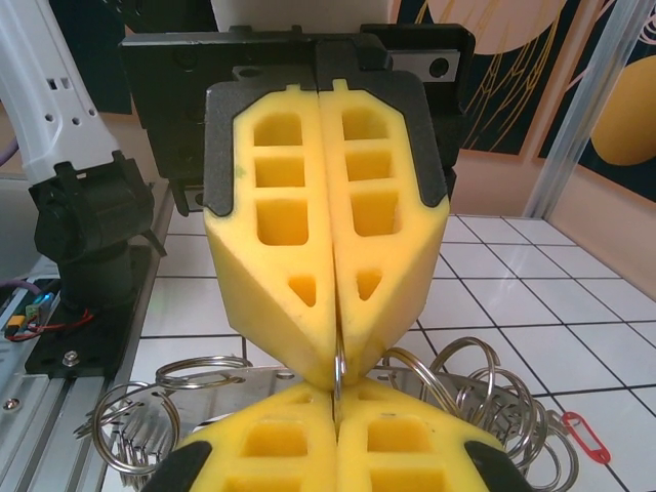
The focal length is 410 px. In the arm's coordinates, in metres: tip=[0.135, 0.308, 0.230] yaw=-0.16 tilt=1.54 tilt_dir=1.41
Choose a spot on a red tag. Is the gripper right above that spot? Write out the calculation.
Red tag: pixel (575, 422)
Where the gripper would land: (336, 399)
Gap right in the image ~ 0.267 m
Gap up in the image ~ 0.192 m, ignoring height (the point only appears below the landing spot because of the viewpoint)
Image right, in the arm's axes = (cos(yaw), sin(yaw)) = (cos(-0.16), sin(-0.16)) = (0.987, -0.159)
Image up, in the arm's axes = (-sin(yaw), cos(yaw)) = (0.159, 0.987)
Move = gap right * image right + gap up * image up = 0.267 * (0.987, -0.159) + 0.192 * (0.159, 0.987) = (0.294, 0.147) m
New position = tip + move = (0.135, 0.308) + (0.294, 0.147) = (0.429, 0.455) m
Length of the move = sqrt(0.294**2 + 0.147**2) = 0.329 m
Lined up (within 0.02 m)? 0.329 >= 0.02, so no
